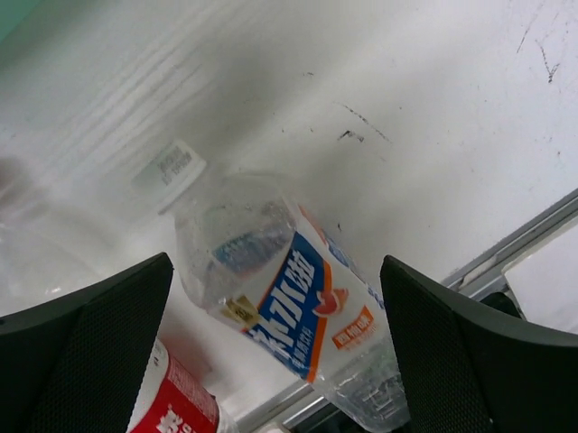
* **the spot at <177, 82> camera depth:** 16.8 cm.
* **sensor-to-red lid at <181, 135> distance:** Red lid not found.
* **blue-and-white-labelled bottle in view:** Yes.
